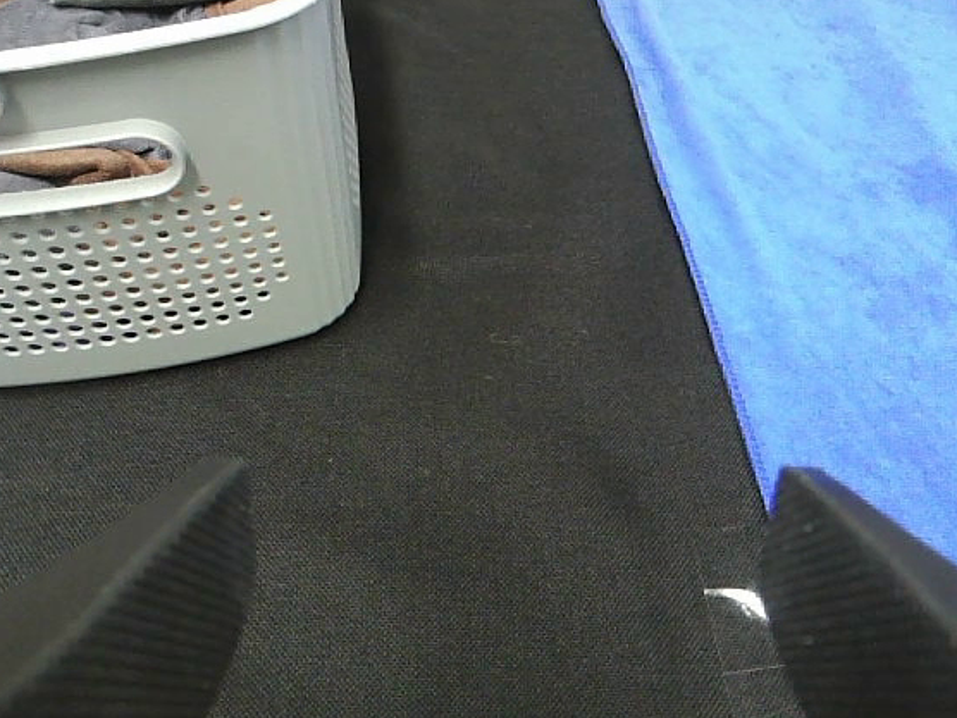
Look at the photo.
| the grey perforated basket @ (x=159, y=255) approach-axis distance ahead of gripper (cm) | 24 |
| the grey perforated basket @ (x=159, y=255) left-right offset relative to the gripper (cm) | 15 left |
